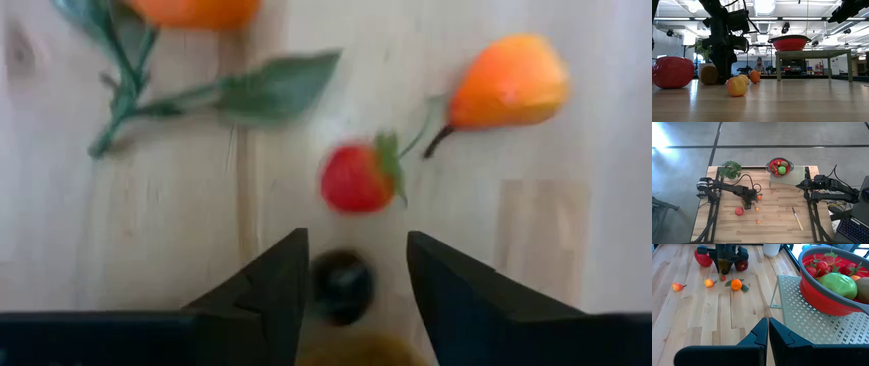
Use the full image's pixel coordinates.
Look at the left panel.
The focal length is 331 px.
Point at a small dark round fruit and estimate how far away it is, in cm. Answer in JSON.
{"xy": [342, 287], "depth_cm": 11.8}
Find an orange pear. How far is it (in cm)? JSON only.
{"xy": [508, 82], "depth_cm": 10.4}
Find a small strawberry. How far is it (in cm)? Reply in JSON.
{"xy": [355, 178], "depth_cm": 11.8}
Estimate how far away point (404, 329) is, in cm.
13.2
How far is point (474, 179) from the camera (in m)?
0.13
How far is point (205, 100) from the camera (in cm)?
11.1
